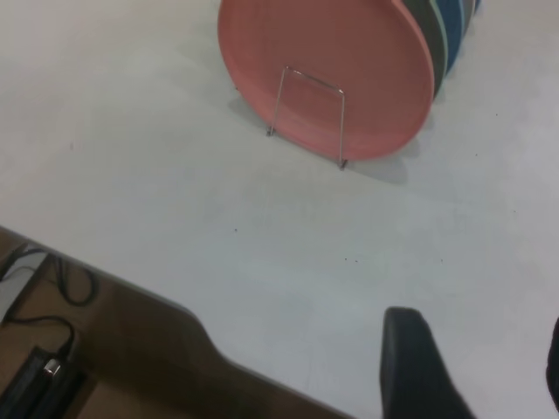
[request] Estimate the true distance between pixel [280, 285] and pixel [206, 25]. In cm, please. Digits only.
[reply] 33.1
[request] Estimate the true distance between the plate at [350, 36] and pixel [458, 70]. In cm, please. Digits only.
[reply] 21.4
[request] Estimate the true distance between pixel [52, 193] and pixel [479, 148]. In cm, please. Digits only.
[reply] 42.5
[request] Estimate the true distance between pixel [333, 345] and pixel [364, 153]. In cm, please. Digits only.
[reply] 18.4
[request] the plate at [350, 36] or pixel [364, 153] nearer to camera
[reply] plate at [350, 36]
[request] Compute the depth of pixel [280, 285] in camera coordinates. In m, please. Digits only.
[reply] 0.474
